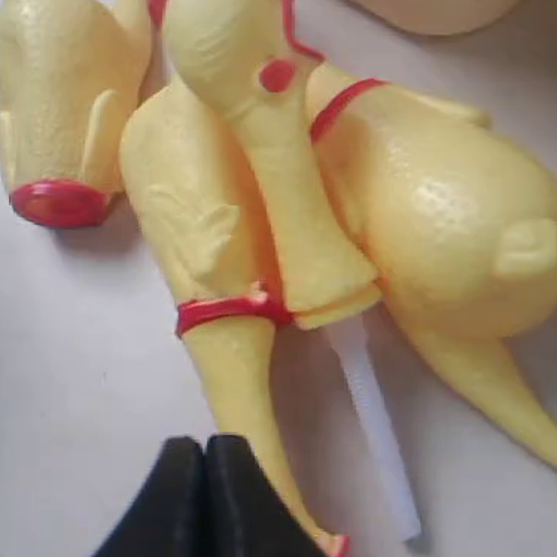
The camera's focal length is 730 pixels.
fingers to the small chicken at (69, 55) forward along the tool axis	11.4 inches.
the small chicken at (69, 55) sideways distance from gripper	2.6 inches to the left.
Tool tip up/down in camera frame to the small chicken at (69, 55)	Up.
